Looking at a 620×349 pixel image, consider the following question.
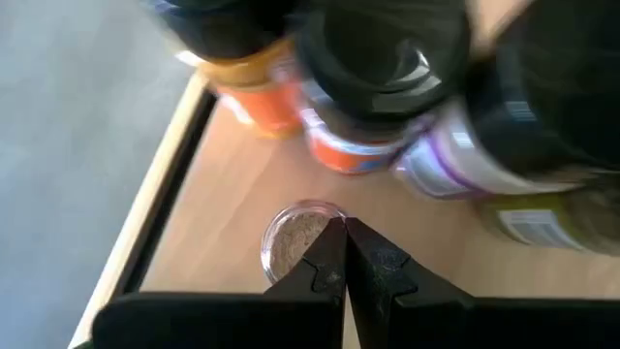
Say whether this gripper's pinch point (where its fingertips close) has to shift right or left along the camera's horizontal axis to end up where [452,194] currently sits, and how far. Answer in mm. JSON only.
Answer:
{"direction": "right", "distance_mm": 50}

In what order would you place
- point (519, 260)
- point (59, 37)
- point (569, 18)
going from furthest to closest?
point (59, 37)
point (519, 260)
point (569, 18)

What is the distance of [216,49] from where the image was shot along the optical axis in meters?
0.077

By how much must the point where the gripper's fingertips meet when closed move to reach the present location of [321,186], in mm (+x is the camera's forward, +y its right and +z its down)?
(56, -5, -14)

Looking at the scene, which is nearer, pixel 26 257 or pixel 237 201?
pixel 237 201

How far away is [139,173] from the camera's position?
1.046 meters

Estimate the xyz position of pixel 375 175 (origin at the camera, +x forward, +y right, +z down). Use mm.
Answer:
(164, 33, -1)

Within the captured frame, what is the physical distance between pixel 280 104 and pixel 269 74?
0.087ft

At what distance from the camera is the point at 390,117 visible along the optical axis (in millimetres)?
68

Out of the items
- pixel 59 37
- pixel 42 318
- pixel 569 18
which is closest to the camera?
pixel 569 18

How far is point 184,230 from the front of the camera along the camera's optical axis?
16.5 cm

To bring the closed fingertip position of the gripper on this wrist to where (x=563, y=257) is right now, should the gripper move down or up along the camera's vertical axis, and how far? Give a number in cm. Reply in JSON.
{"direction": "down", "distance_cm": 2.1}

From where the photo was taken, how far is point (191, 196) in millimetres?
167

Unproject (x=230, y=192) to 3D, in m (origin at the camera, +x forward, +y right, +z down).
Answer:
(0.167, -0.044, 0.008)

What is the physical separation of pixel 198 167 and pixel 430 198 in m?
0.124

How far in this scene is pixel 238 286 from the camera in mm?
161

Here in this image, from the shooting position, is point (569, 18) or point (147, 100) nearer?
point (569, 18)

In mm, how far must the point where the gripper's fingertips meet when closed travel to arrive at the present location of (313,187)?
58

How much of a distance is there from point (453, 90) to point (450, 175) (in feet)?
0.178

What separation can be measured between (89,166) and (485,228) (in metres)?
1.238

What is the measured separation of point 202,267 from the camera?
163 mm

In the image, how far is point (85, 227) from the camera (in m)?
1.038

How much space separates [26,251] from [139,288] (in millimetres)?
1228

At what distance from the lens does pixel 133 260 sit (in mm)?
185

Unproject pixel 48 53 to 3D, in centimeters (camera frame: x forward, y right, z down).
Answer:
(111.2, -94.3, -44.1)

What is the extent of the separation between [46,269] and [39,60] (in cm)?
73.3
